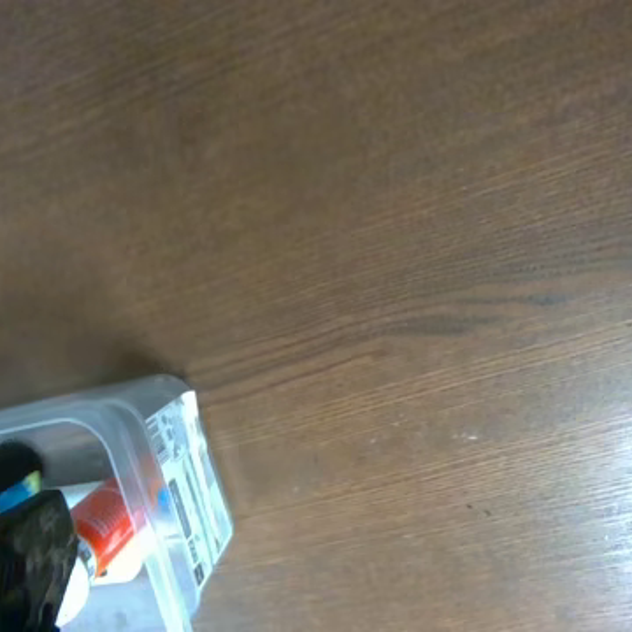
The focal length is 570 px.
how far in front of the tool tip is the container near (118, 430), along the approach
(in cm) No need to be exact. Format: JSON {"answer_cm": 13}
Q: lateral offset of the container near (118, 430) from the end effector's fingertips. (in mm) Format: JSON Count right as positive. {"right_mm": -97}
